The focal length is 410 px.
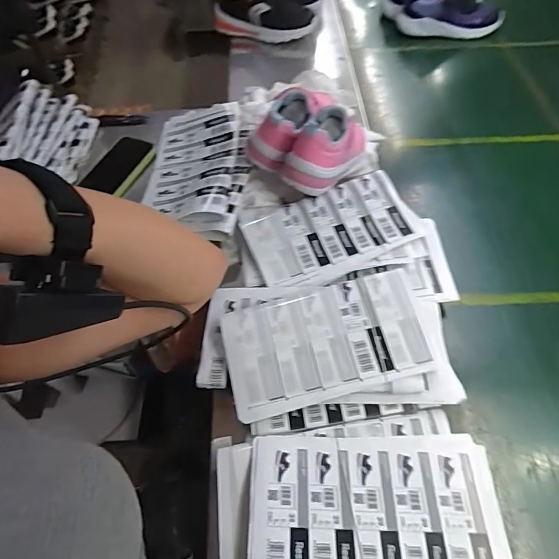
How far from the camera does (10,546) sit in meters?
0.192

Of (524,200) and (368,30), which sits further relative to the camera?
(368,30)

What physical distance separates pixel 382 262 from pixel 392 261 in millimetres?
15

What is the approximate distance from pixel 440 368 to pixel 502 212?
332 millimetres

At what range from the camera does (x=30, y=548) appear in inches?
7.81

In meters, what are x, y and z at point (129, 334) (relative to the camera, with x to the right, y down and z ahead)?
(-0.118, 0.044, 0.324)

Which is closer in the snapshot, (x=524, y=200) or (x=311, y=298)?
(x=311, y=298)

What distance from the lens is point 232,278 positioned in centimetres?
60.1

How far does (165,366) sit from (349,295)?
34.4 centimetres

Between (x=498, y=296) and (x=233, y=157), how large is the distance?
44.6cm

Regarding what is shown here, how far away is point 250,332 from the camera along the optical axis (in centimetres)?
49.3

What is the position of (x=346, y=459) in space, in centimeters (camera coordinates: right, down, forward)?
(7.1, 19.0, 43.4)

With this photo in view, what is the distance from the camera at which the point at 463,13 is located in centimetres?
95.3

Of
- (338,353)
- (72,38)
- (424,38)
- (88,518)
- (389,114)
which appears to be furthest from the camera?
(72,38)

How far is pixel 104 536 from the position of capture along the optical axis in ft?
0.764

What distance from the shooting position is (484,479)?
16.72 inches

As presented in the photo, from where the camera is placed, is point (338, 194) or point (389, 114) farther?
point (389, 114)

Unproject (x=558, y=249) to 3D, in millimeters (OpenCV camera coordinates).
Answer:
(431, -46, 633)

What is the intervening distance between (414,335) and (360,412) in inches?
4.29

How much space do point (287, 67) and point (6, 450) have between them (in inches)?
40.05

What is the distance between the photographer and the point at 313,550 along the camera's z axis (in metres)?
0.379

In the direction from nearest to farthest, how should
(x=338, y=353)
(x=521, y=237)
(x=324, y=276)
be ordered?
(x=338, y=353) < (x=324, y=276) < (x=521, y=237)

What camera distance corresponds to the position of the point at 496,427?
0.555m
